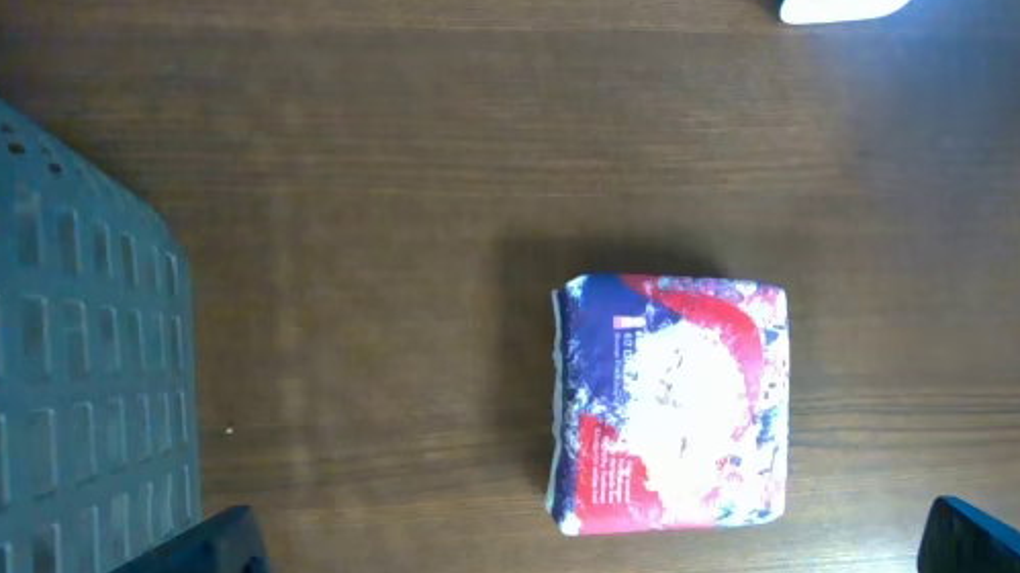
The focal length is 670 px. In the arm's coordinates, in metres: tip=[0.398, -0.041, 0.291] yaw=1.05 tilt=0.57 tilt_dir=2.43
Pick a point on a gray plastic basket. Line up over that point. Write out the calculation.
Gray plastic basket: at (72, 479)
Where the gripper would land: (532, 414)
Error right in the picture ≈ -0.164 m
Error up in the picture ≈ -0.016 m
Picture right, in the arm's axes = (cos(yaw), sin(yaw)) = (cos(1.05), sin(1.05)) = (0.498, 0.867)
Picture up, in the arm's axes = (-sin(yaw), cos(yaw)) = (-0.867, 0.498)
Move = error right × picture right + error up × picture up = -0.164 × (0.498, 0.867) + (-0.016) × (-0.867, 0.498) = (-0.068, -0.150) m
New position = tip + move = (0.398, -0.041) + (-0.068, -0.150) = (0.330, -0.191) m
Distance to move = √((-0.068)² + (-0.150)²) = 0.165 m
Lined up already (within 0.02 m)? 0.165 ≥ 0.02, so no
